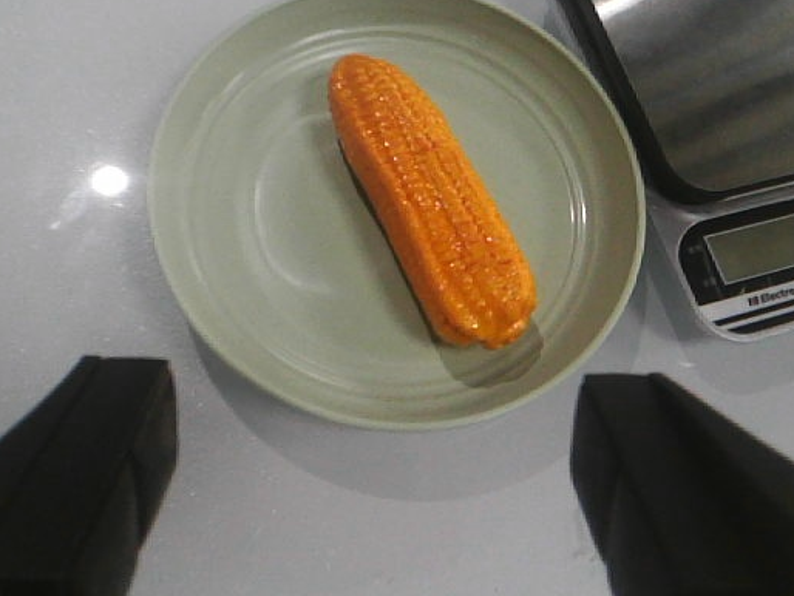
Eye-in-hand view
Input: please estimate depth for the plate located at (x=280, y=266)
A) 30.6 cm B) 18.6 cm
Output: A
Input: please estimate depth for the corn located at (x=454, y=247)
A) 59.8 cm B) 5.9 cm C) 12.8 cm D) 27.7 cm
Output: D
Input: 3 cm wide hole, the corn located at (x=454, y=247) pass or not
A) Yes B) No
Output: B
